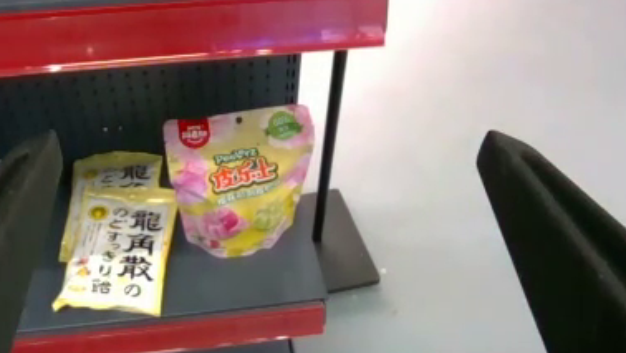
State how much farther from the camera the spot at pixel <191, 193> is than the spot at pixel <315, 33>. ~26 centimetres
State how much farther from the camera the spot at pixel <320, 343> is than the spot at pixel <288, 24>. ~87 centimetres
State how much farther from the camera the spot at pixel <481, 58> is than the spot at pixel <130, 123>. ~124 centimetres
